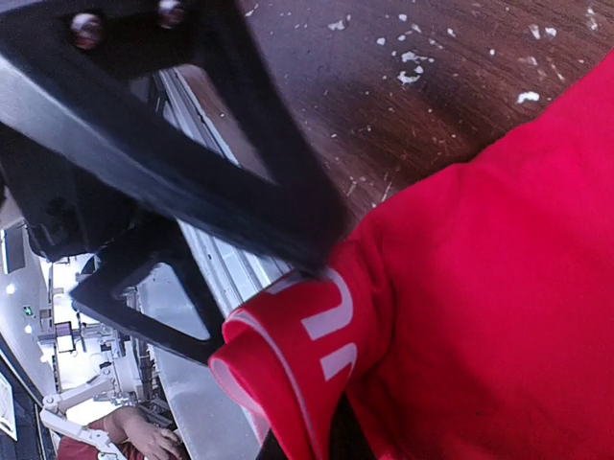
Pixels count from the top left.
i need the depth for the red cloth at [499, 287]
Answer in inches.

About 2.9 in.

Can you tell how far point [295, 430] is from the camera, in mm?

About 60 mm.

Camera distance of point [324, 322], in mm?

About 71 mm.

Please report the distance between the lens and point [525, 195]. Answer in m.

About 0.070 m.

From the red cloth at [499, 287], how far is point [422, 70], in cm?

About 7.4 cm.

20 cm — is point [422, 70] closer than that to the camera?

Yes.

